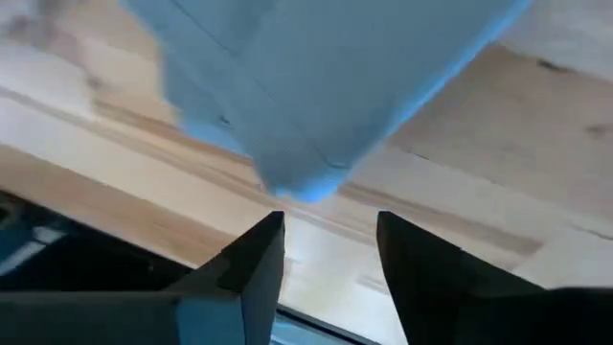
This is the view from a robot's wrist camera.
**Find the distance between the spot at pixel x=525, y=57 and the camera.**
8.7 cm.

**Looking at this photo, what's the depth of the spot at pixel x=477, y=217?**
12.3 cm.

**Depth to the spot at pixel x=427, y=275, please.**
7.3 cm.

